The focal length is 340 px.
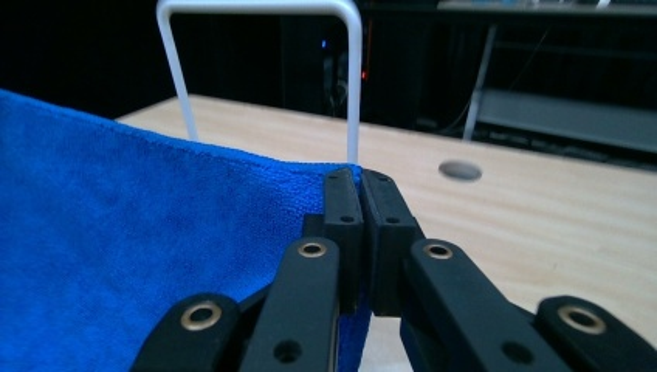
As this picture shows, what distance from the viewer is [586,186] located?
1.208 ft

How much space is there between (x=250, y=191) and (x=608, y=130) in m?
1.680

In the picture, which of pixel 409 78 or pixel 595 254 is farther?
pixel 409 78

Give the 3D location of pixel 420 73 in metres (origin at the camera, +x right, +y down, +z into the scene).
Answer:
(0.407, -0.492, 1.474)

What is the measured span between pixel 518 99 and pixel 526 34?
1.015 ft

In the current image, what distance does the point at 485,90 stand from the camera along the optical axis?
1489 millimetres

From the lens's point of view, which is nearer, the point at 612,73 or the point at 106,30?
the point at 106,30

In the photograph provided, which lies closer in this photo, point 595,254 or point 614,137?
point 595,254

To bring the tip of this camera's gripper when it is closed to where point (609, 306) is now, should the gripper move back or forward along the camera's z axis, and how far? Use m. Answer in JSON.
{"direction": "forward", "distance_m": 0.127}

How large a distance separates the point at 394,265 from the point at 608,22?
1.038 metres

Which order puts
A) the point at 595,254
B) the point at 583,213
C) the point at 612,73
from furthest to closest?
the point at 612,73 → the point at 583,213 → the point at 595,254

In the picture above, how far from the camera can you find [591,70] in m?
1.533

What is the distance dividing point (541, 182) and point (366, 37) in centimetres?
176.2

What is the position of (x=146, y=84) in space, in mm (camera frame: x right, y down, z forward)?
(-736, -411, 1359)

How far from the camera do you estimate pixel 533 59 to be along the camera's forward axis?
161.7cm

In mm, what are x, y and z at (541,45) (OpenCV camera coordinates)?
(999, -655, 1562)

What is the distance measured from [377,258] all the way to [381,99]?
2.021 m

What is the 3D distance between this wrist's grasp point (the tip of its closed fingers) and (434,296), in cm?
5.5

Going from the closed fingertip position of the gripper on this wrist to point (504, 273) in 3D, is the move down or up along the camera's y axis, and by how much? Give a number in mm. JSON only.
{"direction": "down", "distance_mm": 63}

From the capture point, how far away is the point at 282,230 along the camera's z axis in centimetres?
11.7

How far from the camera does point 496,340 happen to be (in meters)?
0.050

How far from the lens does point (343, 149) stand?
1.507ft

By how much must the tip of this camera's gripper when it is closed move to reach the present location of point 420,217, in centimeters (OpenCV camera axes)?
(8.2, 2.5, 21.6)

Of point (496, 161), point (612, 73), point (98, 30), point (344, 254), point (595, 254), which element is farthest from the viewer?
point (612, 73)

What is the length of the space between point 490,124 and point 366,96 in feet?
2.389

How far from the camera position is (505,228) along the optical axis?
0.312m

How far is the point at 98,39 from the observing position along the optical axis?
1155 mm
